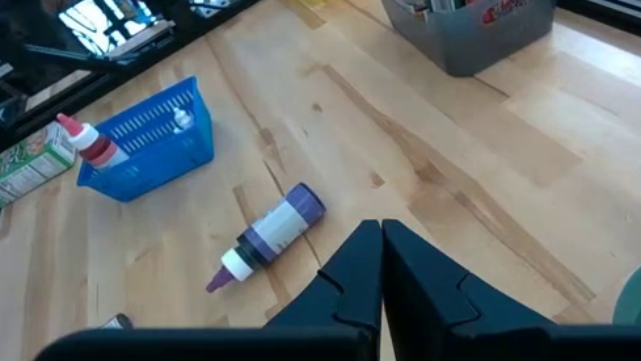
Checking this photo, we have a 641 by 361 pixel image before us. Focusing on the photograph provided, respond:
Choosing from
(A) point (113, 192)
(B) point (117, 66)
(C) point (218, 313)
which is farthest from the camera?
(B) point (117, 66)

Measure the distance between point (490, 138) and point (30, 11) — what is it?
0.636 metres

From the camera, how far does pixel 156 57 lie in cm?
76.3

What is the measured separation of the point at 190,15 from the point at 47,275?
47.3cm

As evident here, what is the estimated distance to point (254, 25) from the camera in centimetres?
70.7

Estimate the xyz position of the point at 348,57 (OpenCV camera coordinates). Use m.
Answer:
(0.036, -0.157, 0.537)

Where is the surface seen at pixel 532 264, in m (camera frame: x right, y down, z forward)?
(0.148, 0.058, 0.284)

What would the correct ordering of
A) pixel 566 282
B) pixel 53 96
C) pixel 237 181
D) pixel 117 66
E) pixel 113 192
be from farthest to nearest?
1. pixel 53 96
2. pixel 117 66
3. pixel 113 192
4. pixel 237 181
5. pixel 566 282

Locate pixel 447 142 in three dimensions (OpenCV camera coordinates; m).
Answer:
(0.118, -0.035, 0.383)

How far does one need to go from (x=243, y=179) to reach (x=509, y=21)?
1.020 feet

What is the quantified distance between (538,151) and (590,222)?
7.6 centimetres

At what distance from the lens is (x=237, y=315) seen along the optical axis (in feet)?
1.174

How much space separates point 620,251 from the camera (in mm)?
266

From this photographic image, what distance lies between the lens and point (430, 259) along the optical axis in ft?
0.260

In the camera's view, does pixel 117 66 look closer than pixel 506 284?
No

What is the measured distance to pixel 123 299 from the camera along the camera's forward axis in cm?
42.3

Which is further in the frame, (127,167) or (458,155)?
(127,167)

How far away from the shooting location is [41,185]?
640 millimetres

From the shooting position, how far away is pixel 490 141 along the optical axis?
14.33 inches

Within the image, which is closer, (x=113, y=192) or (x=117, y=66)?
(x=113, y=192)

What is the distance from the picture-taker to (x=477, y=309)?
61 mm

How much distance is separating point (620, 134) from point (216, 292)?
36.1cm

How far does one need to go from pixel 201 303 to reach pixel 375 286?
0.344 m
